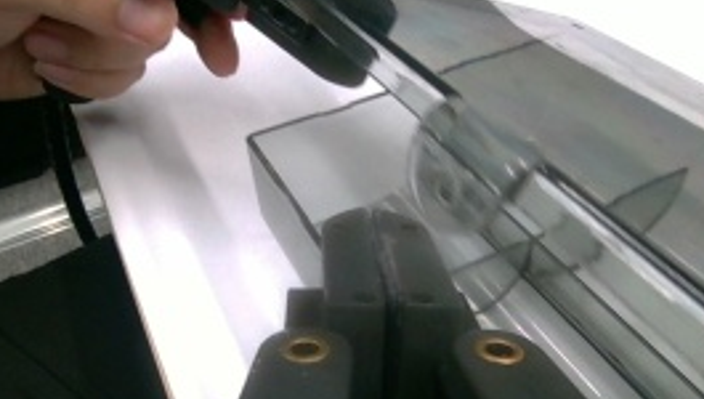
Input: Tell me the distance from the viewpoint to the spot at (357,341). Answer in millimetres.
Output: Around 79 millimeters.
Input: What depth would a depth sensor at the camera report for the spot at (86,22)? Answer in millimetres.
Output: Around 173 millimeters.
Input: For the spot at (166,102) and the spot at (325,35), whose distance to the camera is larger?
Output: The spot at (166,102).
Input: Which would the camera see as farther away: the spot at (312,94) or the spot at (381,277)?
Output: The spot at (312,94).
